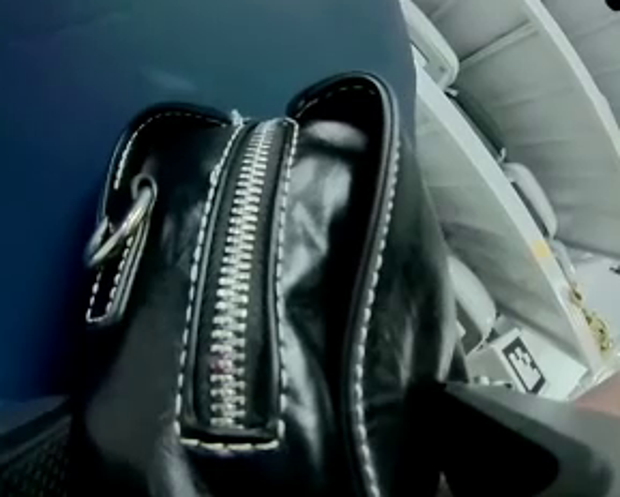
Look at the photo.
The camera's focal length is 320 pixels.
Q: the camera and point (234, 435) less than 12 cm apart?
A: Yes
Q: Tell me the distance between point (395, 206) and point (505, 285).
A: 122.3 cm
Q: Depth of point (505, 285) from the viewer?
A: 110.9 cm
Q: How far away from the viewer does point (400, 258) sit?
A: 10.4 cm
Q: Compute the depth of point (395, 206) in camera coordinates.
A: 10.6 cm
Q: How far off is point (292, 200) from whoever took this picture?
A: 10.0 cm
